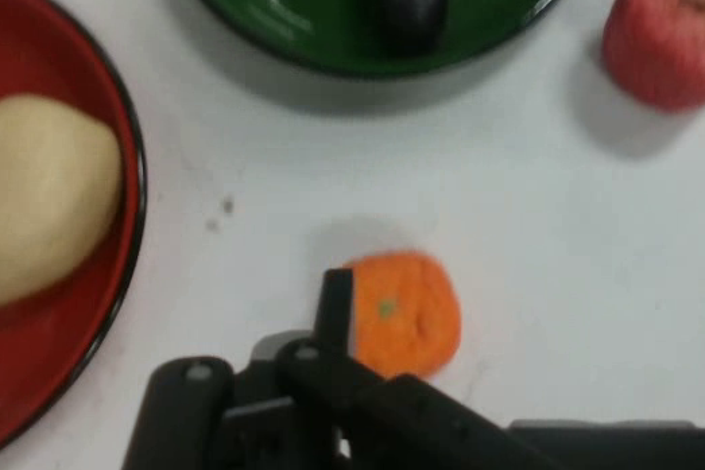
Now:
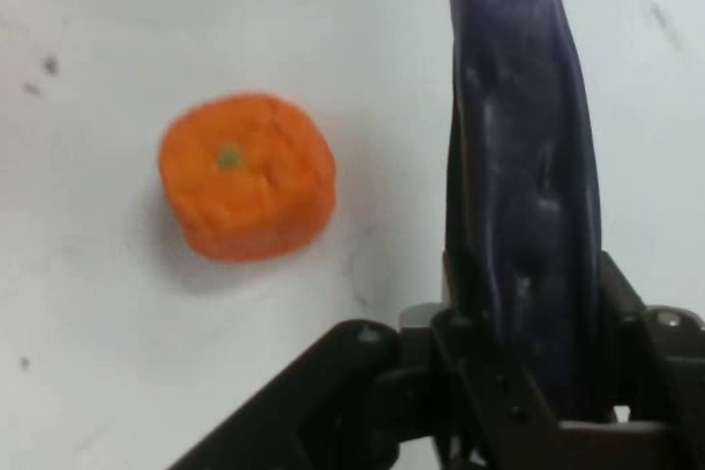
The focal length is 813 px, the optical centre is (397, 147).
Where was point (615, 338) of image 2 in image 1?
out of view
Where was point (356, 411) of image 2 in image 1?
out of view
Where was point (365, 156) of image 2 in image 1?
[484, 298]
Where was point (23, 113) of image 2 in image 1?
[204, 246]
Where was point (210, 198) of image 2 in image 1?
[372, 340]
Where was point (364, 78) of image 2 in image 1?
[484, 230]
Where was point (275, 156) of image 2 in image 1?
[425, 308]
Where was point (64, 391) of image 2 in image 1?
out of view
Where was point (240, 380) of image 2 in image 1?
out of view
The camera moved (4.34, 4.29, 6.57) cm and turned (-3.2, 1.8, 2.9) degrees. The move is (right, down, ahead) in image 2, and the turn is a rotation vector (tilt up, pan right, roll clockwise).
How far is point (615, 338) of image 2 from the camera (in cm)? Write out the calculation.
Match in image 1: out of view, so can't triangulate
Estimated depth: about 14.8 cm
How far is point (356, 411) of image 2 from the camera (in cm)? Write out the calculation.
Match in image 1: out of view, so can't triangulate
Estimated depth: about 12.3 cm
